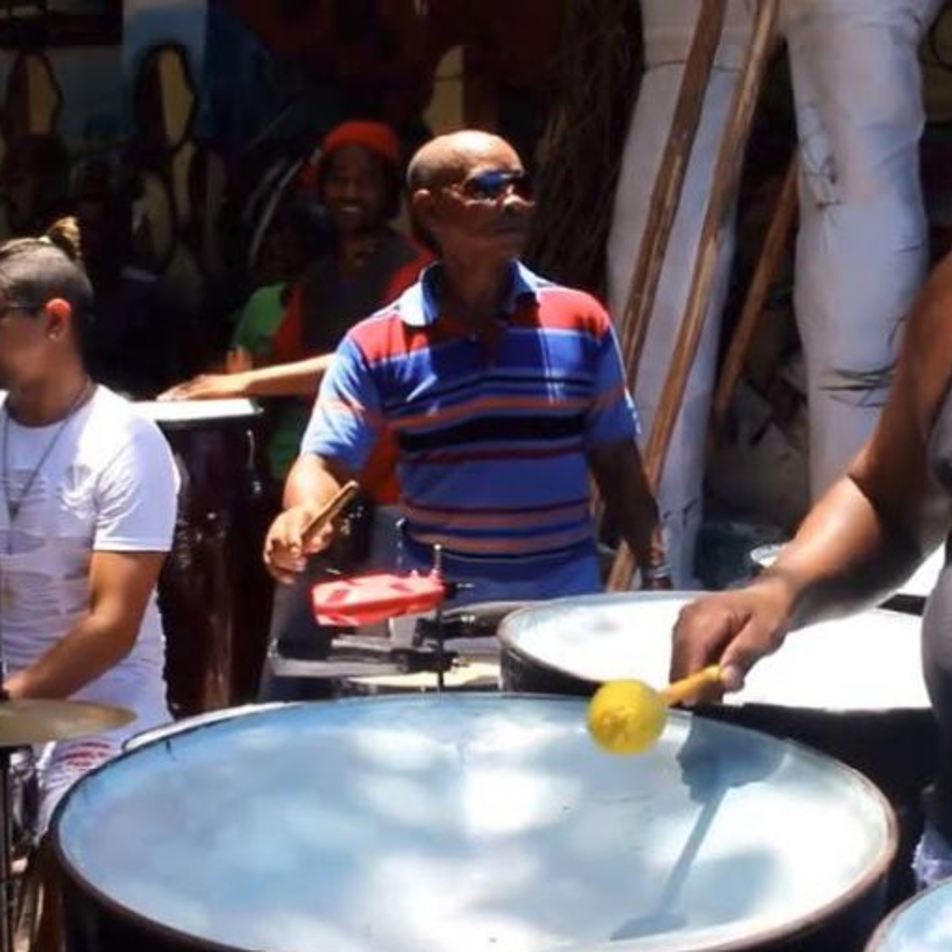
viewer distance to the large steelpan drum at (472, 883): 240.3 cm
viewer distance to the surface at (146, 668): 298.4 cm
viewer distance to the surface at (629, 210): 279.8 cm
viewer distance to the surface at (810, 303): 274.6 cm
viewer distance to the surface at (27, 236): 273.3 cm
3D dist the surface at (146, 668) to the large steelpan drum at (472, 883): 71.1 cm
